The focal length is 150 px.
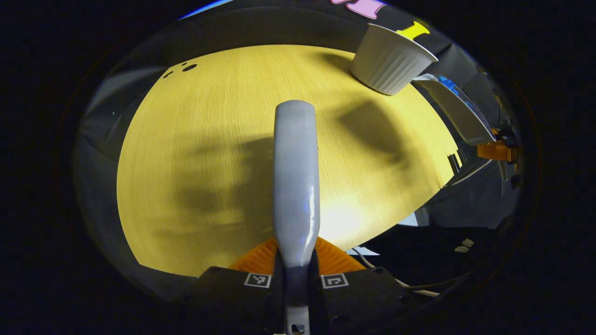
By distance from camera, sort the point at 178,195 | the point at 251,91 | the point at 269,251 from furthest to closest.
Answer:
the point at 251,91
the point at 178,195
the point at 269,251

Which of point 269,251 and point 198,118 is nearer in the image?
point 269,251

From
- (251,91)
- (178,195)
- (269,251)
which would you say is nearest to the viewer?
(269,251)

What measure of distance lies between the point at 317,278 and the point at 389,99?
455 mm

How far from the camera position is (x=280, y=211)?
102mm

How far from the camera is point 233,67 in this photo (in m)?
0.268

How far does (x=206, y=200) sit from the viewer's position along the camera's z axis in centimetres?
17.1

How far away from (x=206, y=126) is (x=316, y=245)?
0.819 feet

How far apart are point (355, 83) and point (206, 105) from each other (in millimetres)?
355

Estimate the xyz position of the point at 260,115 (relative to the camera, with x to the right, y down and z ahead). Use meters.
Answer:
(-0.062, -0.104, 0.227)

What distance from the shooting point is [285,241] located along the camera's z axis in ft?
0.315

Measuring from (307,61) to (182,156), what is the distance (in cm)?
41.0

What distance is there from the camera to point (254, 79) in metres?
0.257

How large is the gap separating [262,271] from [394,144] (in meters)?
0.315

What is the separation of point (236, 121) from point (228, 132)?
0.084 feet

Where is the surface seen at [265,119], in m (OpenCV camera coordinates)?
(-0.052, -0.093, 0.225)

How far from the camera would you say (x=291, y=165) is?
0.362 ft

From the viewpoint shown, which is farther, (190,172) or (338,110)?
(338,110)

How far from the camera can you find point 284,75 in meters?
0.274

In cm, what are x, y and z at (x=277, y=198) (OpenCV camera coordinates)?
(-1.4, 2.3, 10.5)

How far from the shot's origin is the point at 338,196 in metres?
0.202

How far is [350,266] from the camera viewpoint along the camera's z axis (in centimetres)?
8.0

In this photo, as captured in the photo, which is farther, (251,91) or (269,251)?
(251,91)
